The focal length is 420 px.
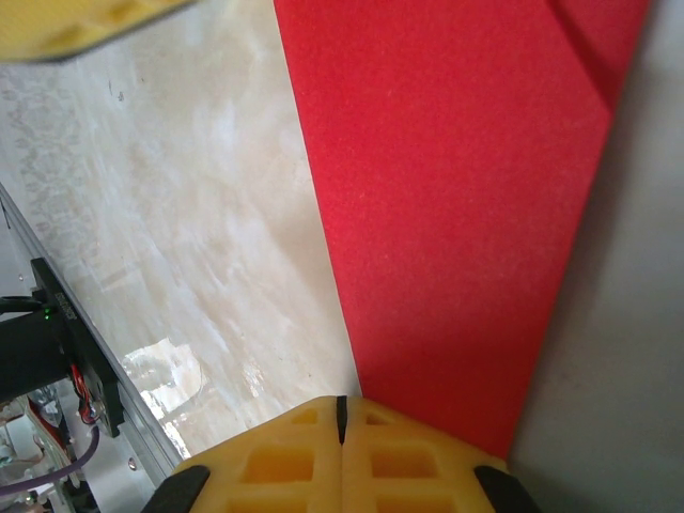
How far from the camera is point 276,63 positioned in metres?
0.08

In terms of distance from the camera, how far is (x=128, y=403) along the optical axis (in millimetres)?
291

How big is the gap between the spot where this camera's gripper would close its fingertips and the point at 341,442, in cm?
2.3

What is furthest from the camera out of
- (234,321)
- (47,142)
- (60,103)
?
(47,142)

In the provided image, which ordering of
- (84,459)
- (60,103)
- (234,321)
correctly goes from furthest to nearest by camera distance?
(84,459), (60,103), (234,321)

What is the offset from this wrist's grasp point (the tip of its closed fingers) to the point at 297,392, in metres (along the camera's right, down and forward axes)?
(-0.012, 0.000, 0.018)

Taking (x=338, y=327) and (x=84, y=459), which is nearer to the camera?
(x=338, y=327)

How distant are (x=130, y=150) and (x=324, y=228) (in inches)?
4.23

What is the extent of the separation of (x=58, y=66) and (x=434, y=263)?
212mm

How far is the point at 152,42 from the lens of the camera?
11.7 cm

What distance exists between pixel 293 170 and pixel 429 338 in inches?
1.71

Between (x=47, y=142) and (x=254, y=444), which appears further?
(x=47, y=142)

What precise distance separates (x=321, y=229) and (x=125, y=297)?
0.17 metres

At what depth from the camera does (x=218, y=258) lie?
12.4 cm

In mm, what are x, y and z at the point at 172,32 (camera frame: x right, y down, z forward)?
(-44, -59, 107)

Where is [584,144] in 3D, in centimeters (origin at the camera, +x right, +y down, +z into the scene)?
(2.7, -1.3, 4.6)

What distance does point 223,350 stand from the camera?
0.456 ft

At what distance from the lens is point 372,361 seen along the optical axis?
8.2 centimetres

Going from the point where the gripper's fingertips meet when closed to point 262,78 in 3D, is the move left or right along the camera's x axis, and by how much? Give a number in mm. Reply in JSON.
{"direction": "left", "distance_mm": 17}

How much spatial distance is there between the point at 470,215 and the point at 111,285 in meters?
0.23

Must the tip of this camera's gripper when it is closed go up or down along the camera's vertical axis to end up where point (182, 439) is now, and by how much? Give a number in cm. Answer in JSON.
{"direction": "down", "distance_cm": 5.4}

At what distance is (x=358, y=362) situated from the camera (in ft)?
0.28

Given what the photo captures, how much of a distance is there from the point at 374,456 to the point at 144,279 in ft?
0.48

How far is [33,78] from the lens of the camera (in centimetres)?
23.3

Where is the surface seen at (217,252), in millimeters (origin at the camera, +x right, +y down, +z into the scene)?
(-37, -2, 123)

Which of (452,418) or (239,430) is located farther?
(239,430)

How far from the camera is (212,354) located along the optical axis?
148 millimetres
